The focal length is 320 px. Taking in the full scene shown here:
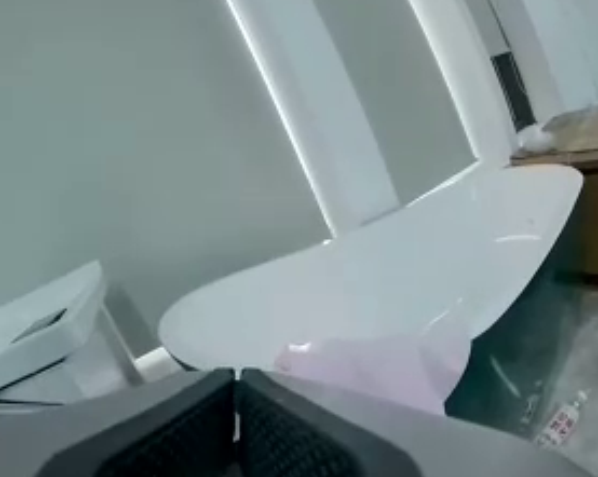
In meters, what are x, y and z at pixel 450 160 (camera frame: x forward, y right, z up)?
(1.574, 0.764, 0.377)

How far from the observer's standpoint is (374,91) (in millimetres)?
1353

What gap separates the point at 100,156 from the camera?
2.956 ft

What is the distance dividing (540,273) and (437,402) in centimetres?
30.3

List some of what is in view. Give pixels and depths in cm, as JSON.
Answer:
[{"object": "pink cloth", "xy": [381, 365], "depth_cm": 31.4}]

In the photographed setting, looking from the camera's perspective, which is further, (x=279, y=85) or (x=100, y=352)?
(x=279, y=85)

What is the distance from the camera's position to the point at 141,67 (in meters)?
0.938

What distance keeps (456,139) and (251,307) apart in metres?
1.370

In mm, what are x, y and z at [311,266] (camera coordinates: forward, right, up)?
(986, 40, -84)

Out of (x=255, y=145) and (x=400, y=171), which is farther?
(x=400, y=171)

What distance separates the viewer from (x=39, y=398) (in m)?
0.363

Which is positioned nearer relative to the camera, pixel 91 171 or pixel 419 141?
pixel 91 171

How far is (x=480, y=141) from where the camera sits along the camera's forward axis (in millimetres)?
1610

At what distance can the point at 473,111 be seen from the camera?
5.082 ft

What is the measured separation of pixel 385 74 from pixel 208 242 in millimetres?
1080

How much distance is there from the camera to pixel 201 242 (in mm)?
1064

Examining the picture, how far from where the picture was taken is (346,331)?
1.016 metres

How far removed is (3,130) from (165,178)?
0.574 meters
